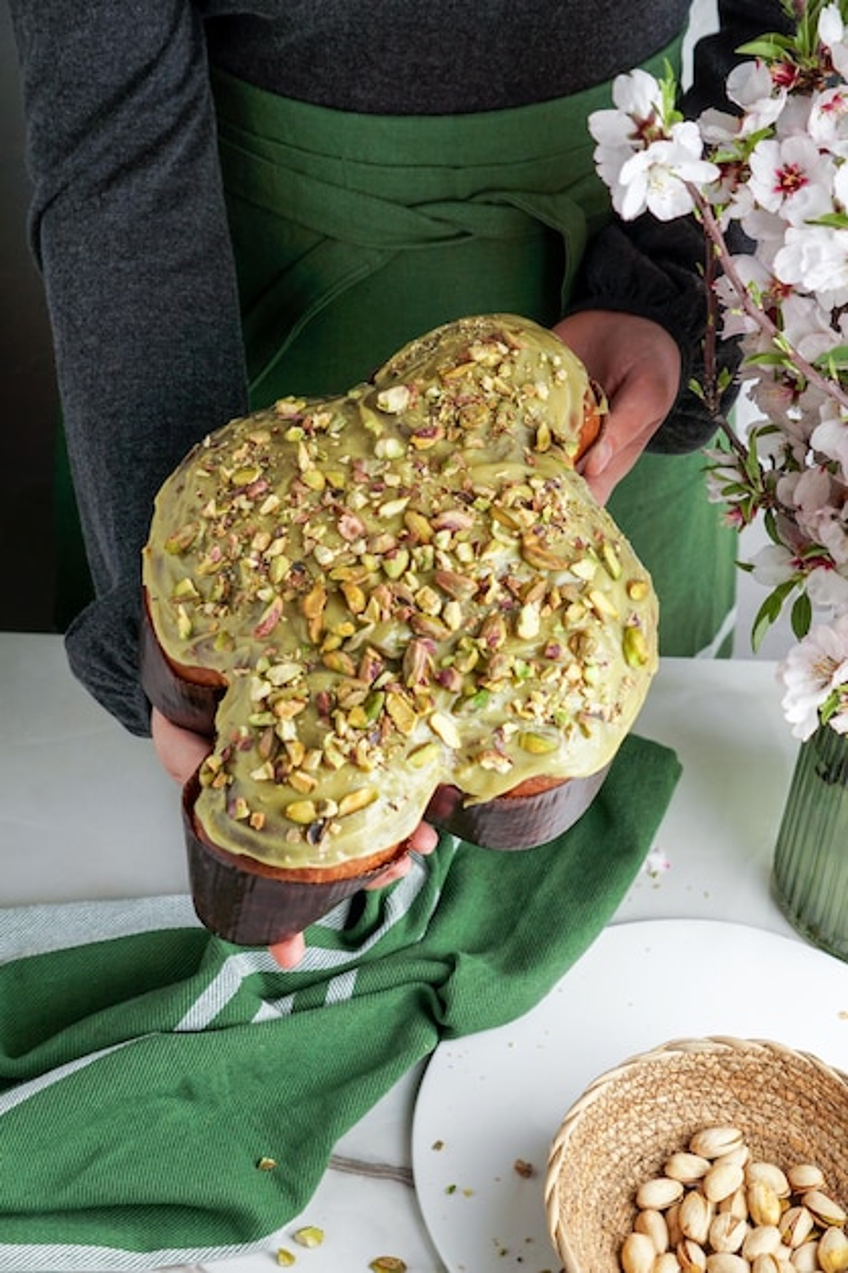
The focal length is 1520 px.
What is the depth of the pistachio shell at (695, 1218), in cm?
77.3
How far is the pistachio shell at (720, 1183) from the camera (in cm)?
78.5
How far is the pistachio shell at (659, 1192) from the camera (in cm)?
78.6
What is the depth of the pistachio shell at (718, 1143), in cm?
80.6
